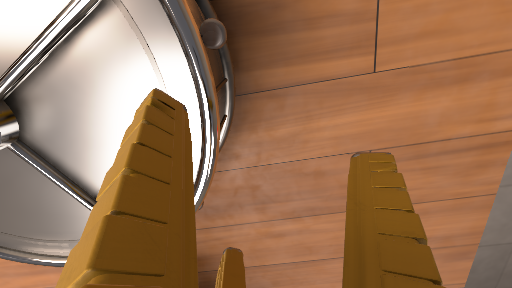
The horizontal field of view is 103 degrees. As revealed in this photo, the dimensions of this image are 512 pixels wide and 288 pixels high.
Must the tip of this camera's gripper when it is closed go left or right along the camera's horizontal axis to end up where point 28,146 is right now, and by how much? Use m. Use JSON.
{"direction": "left", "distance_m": 0.198}

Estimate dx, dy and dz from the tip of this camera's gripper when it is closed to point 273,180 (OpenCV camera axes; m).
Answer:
(0.030, 0.038, 0.220)

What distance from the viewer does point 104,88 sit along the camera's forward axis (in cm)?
15.8

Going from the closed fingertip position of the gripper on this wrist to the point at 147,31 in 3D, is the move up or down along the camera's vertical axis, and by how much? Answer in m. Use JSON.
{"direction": "up", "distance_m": 0.102}

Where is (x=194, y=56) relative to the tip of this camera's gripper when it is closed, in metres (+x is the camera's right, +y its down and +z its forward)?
(-0.042, -0.085, 0.007)

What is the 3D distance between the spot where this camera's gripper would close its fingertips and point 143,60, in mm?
119

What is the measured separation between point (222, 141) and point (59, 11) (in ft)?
0.673

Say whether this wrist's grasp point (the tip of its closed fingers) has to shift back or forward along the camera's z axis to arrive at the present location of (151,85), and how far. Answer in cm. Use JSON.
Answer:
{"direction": "forward", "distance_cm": 2.3}

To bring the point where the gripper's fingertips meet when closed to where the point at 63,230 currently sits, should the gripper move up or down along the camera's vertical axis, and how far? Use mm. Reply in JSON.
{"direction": "down", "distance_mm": 70}

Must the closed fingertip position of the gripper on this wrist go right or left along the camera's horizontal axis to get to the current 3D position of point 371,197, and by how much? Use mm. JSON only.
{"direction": "right", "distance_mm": 48}

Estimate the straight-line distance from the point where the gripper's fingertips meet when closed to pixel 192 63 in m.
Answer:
0.093

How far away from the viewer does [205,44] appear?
0.177 m

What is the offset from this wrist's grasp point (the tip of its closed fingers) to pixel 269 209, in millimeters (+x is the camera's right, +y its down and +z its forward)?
(25, 96, 245)

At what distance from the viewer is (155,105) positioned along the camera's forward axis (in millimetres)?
89

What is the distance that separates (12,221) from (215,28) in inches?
11.60

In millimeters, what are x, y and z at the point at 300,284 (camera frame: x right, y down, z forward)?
(100, 316, 459)

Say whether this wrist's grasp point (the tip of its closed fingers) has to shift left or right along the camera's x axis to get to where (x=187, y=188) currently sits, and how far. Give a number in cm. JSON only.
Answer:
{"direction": "left", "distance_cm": 2.4}

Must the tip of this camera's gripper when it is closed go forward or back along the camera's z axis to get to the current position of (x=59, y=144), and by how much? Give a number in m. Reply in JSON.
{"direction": "forward", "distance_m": 0.045}

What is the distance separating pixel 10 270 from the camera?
0.455 m

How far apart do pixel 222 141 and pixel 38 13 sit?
0.210m
